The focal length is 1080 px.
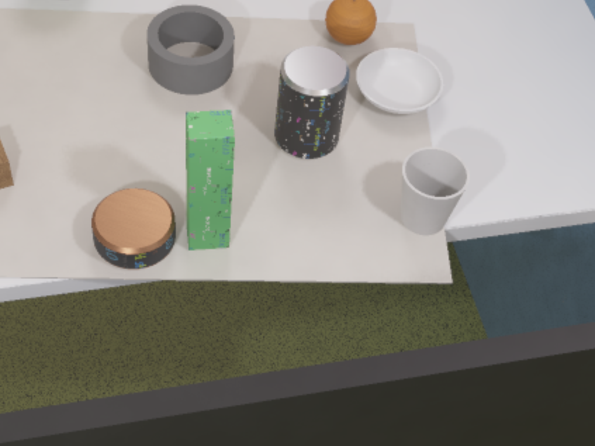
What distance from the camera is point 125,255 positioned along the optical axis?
3.541 feet

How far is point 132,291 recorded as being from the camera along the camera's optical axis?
6.307ft

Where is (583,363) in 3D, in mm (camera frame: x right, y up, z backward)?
(197, -97, -740)

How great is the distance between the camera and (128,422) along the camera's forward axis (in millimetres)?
664

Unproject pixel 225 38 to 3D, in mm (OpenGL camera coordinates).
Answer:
(-83, 213, -1251)

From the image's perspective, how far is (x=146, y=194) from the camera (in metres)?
1.119

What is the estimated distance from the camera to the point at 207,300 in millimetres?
1924

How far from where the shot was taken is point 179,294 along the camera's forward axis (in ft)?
6.321

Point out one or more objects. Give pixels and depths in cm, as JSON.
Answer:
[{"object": "box", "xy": [208, 177], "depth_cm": 103.3}, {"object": "cup", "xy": [433, 180], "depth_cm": 116.6}]

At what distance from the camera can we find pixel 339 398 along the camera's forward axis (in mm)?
701

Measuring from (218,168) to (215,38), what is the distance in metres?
0.316

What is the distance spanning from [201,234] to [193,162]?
4.49 inches

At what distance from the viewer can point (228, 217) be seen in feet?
3.567

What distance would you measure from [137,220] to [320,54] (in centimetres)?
26.6

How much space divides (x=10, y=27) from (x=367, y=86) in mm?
435
